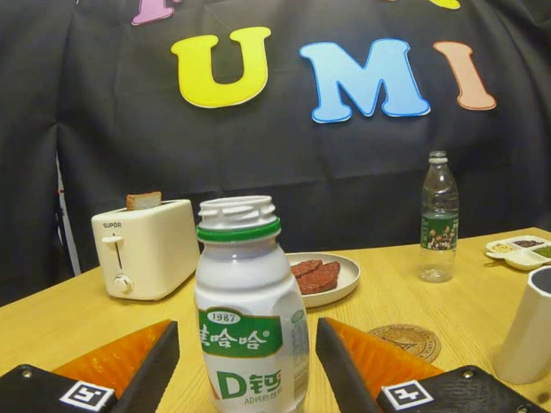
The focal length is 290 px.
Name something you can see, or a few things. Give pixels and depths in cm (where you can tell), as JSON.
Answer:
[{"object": "white cup", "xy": [550, 322]}, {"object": "wooden table", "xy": [32, 322], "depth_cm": 31.2}, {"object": "small white bottle", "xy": [251, 322], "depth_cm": 11.5}, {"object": "round brown coaster", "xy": [407, 339], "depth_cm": 27.0}, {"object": "small divided dish", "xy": [528, 252]}, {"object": "white toaster", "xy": [145, 246], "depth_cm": 40.3}]

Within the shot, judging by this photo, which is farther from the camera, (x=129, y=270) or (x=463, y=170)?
(x=463, y=170)

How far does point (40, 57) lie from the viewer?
62.6 centimetres

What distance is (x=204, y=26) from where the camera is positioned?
0.769 metres

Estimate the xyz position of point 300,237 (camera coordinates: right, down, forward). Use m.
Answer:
(0.071, 0.099, 0.805)

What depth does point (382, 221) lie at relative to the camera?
78.0cm

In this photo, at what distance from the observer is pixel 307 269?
50.8 cm

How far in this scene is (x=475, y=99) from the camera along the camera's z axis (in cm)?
70.1

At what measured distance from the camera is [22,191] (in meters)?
0.663

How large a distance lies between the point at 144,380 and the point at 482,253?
2.203 feet

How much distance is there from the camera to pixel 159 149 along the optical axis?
0.804m

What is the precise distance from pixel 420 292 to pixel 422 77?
2.352 ft

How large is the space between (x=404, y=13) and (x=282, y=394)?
1.130 meters

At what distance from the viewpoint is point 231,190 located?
0.806m

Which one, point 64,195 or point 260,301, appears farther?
point 64,195

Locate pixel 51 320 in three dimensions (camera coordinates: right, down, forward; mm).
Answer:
(-360, 214, 335)

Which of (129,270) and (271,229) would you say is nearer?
(271,229)

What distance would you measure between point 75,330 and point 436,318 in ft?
1.647
